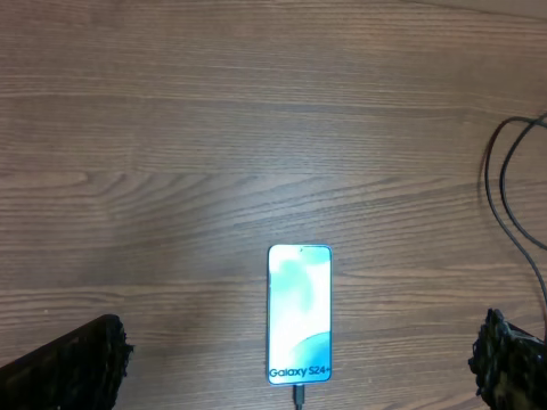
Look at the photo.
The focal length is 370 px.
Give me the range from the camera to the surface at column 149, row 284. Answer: It's roughly 41.9 cm from the lens.
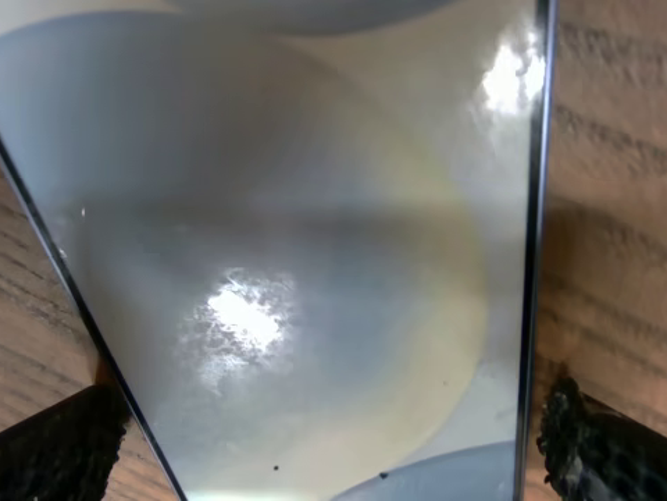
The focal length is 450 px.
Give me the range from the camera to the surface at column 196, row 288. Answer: It's roughly 8.2 cm from the lens.
